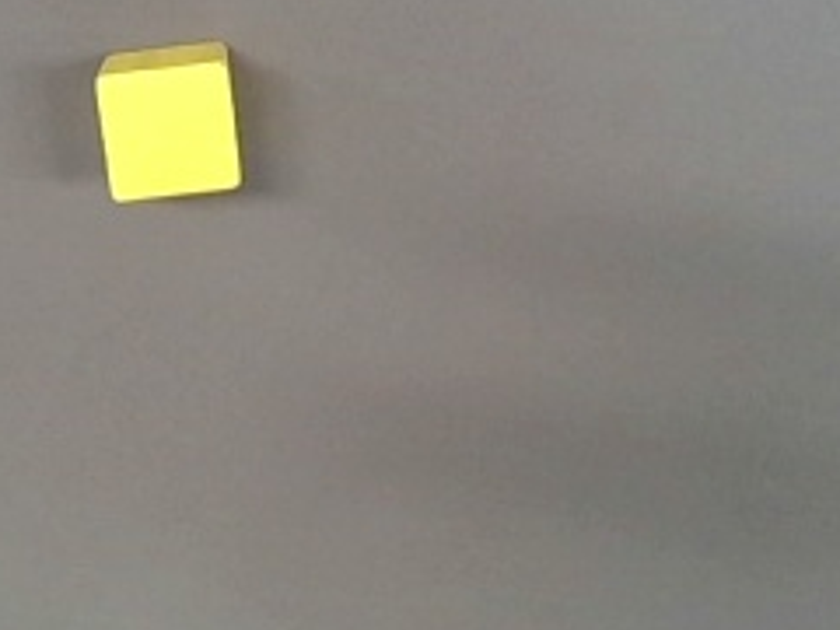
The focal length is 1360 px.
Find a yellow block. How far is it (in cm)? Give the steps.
Pixel: (166, 124)
Edge pixels: (101, 132), (240, 114)
Size in the image = √((240 − 101)² + (132 − 114)²) = 140 px
Real size ≈ 5.2 cm
Depth = focal length × real size ÷ size in the image = 1360 × 5.2 ÷ 140 = 50.5 cm
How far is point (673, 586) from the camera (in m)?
0.616
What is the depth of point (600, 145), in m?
0.562
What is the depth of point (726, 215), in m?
0.570
